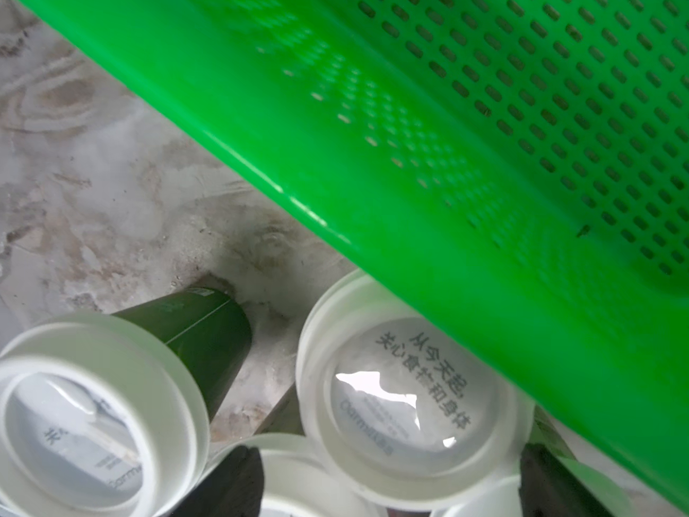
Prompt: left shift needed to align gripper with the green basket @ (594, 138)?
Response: No.

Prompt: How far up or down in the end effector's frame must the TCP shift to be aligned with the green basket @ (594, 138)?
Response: Up 6.4 cm.

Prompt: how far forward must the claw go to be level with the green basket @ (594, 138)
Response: Roughly 8.9 cm.

